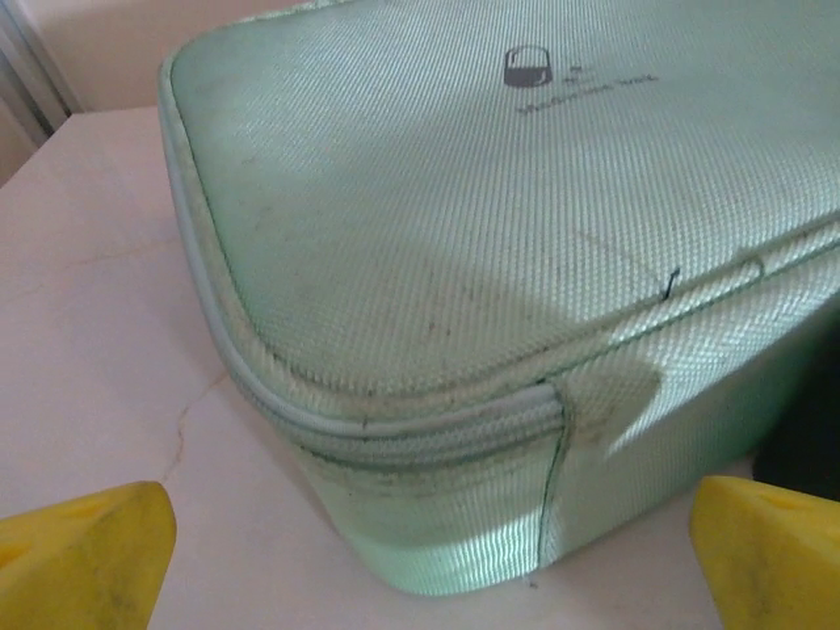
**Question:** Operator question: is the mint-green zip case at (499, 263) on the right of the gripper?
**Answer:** yes

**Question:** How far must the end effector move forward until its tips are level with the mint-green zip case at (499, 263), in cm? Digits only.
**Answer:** 3.2

